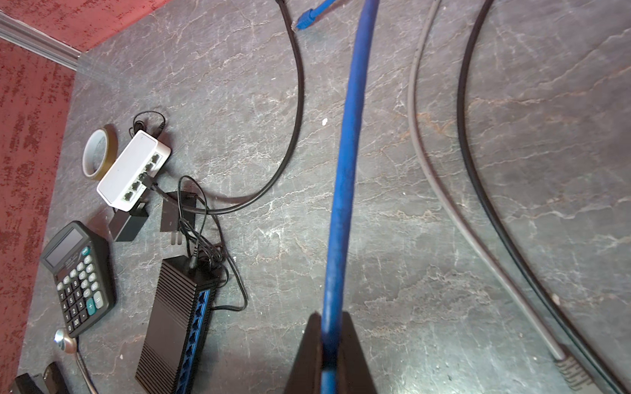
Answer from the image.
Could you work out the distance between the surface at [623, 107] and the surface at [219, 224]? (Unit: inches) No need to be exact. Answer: 15 inches
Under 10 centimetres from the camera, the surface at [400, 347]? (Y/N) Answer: N
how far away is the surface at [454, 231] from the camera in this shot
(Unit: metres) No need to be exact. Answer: 0.20 metres
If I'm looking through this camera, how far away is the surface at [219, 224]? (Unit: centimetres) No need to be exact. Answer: 33 centimetres
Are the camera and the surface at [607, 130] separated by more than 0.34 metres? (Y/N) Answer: N
